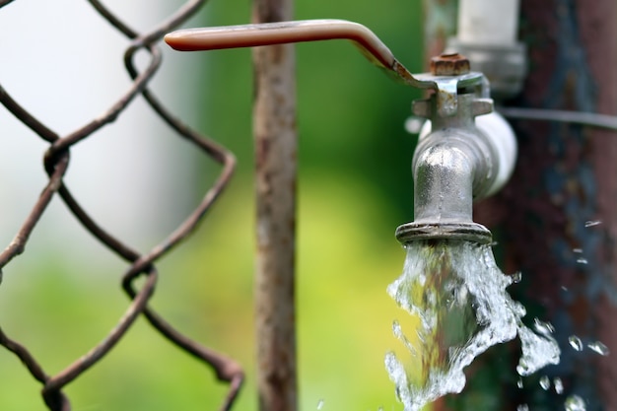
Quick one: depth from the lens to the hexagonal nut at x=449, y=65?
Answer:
51.2 centimeters.
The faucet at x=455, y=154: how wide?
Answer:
3.1 centimeters.
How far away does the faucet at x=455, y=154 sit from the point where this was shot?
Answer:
48.2 centimeters.
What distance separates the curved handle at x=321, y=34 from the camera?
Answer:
43.9 centimeters.
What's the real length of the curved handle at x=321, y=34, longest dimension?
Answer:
8.9 centimeters.
